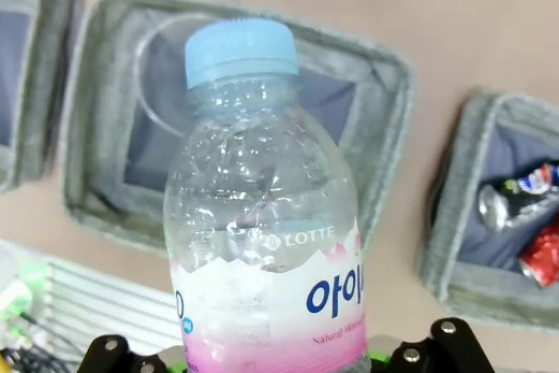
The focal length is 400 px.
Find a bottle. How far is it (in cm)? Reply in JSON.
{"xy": [265, 243], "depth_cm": 9.8}
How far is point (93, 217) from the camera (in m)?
0.362
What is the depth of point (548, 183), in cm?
33.8
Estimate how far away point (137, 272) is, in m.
0.439
